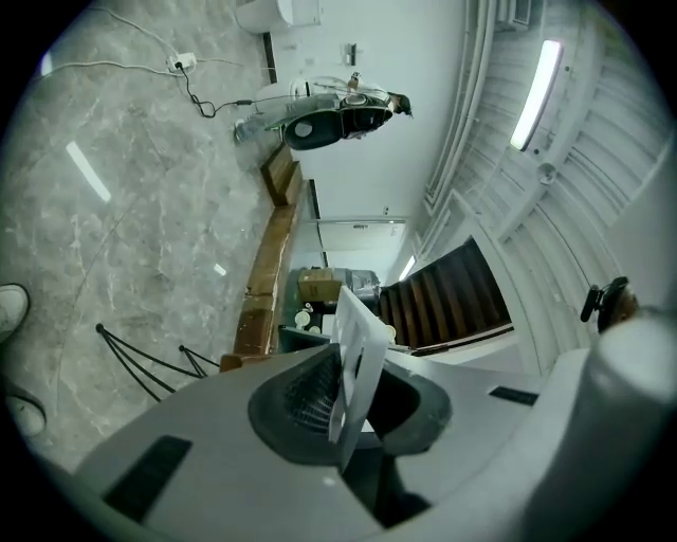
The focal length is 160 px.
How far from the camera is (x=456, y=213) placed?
7.505ft

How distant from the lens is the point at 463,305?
202.6 centimetres

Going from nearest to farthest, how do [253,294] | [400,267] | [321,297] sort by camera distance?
1. [253,294]
2. [321,297]
3. [400,267]

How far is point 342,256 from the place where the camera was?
15.219 feet

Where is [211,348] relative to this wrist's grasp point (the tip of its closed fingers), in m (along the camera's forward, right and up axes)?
(0.678, -0.840, -0.453)

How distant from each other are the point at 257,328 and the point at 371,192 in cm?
298.0

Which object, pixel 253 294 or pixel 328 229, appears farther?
pixel 328 229

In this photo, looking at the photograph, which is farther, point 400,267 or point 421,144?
point 400,267

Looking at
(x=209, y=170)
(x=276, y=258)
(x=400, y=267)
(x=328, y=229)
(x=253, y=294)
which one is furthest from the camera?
(x=400, y=267)

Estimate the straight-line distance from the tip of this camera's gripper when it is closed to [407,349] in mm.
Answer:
1247

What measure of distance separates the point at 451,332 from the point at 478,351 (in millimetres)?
979

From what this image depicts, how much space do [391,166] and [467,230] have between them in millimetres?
1660

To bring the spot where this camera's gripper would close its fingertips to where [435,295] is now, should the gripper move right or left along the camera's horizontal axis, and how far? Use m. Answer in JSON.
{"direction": "right", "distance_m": 1.564}

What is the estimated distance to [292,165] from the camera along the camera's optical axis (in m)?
2.179

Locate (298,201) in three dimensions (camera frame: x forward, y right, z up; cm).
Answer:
(202.1, -57.9, 91.6)

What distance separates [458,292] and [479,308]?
0.426 meters

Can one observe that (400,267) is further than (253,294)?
Yes

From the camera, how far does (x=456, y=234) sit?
2.293 metres

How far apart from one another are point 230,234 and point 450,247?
313.7 cm

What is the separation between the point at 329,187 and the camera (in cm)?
282.7

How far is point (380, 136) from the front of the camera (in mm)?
2039

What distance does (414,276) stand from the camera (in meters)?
2.881

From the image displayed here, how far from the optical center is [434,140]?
2015 mm

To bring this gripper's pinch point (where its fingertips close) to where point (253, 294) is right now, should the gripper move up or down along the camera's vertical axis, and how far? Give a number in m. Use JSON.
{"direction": "down", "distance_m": 0.161}

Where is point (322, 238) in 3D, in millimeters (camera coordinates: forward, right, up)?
(3969, -496, 778)

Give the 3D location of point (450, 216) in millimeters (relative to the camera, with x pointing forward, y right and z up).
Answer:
(2414, 1897, 930)

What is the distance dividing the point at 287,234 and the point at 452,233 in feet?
8.748
